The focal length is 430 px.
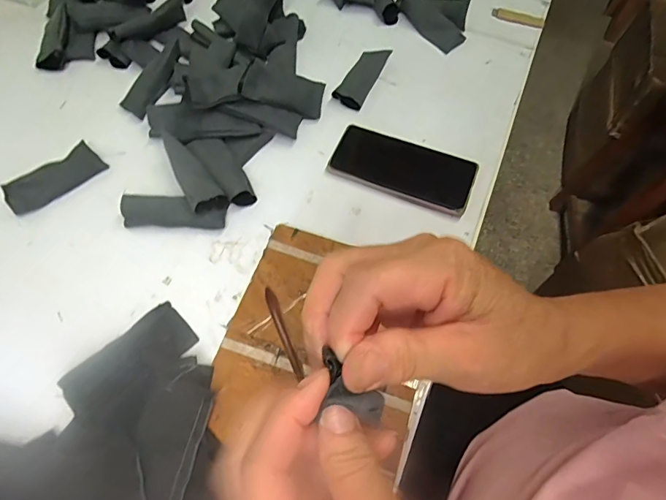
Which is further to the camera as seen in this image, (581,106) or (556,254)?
(581,106)

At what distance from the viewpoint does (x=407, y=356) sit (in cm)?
16.3

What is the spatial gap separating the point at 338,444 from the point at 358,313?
1.89 inches

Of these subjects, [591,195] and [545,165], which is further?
[545,165]

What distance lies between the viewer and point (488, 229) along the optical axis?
1.363m

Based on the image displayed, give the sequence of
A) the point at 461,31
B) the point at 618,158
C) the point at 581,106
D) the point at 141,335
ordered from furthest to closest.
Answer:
the point at 581,106, the point at 618,158, the point at 461,31, the point at 141,335

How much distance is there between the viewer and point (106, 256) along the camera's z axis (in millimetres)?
441

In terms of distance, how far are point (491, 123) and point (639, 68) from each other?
3.501 ft

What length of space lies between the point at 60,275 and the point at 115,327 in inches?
3.36

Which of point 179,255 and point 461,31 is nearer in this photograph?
point 179,255

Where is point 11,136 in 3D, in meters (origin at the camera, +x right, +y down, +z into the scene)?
(-0.393, -0.139, 0.526)

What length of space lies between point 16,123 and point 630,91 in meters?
1.260

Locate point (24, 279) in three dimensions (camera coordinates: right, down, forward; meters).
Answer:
(-0.308, 0.029, 0.430)

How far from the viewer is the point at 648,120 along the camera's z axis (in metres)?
1.105

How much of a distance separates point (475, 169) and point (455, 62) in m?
0.192

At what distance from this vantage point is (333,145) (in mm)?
522

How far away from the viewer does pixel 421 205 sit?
47.8 cm

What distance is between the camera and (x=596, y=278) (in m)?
0.883

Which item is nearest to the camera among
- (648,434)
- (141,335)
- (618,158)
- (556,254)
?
(648,434)

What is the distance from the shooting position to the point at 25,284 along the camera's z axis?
0.428 meters

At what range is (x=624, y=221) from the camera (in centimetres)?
106.3

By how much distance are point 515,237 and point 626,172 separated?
33.8 centimetres

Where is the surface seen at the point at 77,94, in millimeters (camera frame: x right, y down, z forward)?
(-330, -200, 556)
